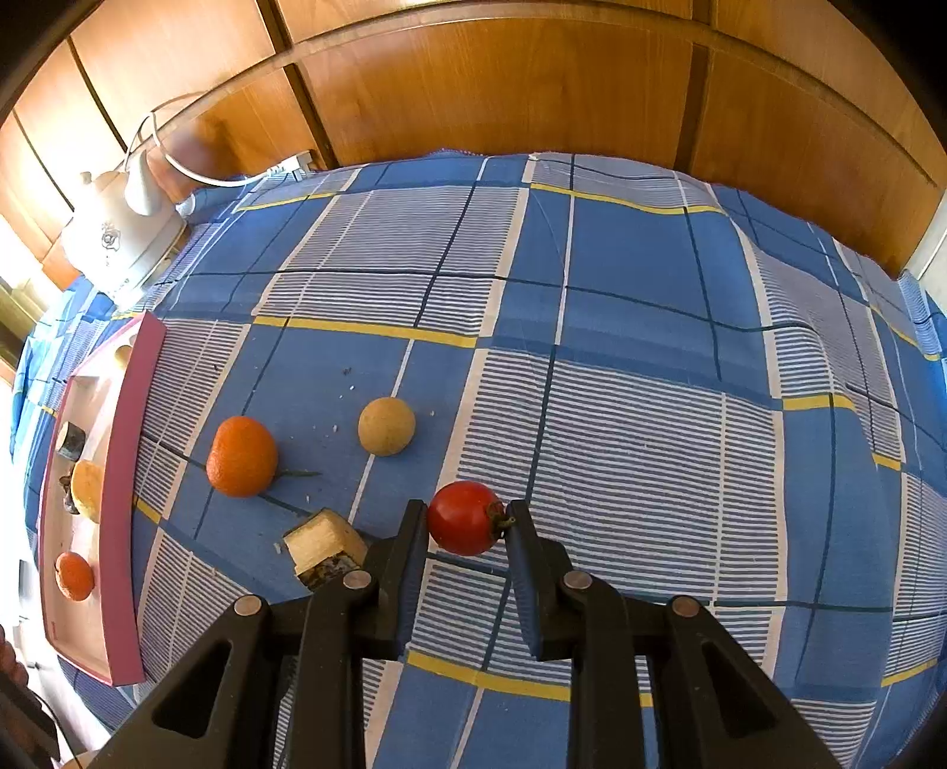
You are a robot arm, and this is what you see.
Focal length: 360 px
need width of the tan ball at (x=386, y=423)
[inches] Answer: 1.0 inches
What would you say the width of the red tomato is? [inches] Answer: 0.9 inches
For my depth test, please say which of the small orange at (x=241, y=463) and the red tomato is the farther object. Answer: the small orange
